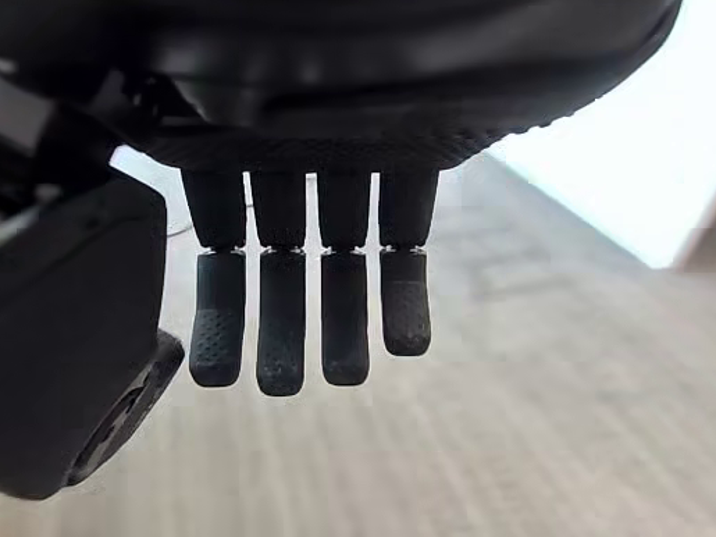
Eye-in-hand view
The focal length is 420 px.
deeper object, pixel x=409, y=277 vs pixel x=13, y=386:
Pixel x=409, y=277.
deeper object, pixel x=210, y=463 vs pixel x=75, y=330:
Pixel x=210, y=463.
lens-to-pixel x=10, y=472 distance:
7.4 centimeters.
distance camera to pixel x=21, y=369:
6.8 centimeters.
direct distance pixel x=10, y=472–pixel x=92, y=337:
2.8 centimeters.
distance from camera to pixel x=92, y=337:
7.9 centimeters.
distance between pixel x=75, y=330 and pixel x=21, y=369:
1.0 centimeters.
